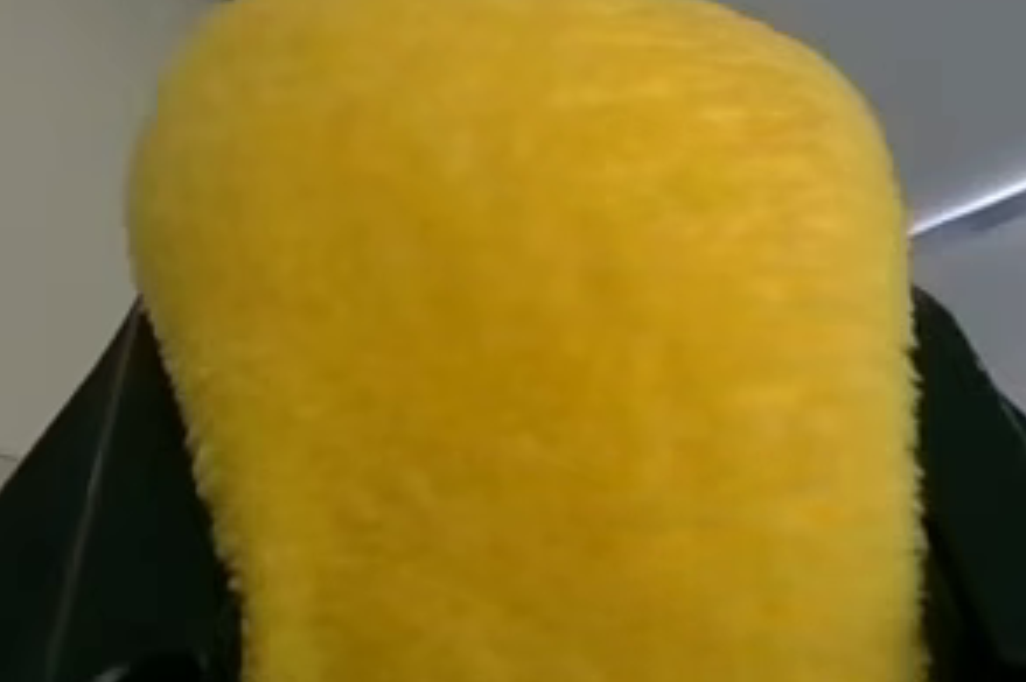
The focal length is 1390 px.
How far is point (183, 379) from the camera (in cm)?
7.2
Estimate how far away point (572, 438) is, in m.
0.063
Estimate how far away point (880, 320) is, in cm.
6.7
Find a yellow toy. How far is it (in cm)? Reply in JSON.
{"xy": [516, 250], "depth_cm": 6.6}
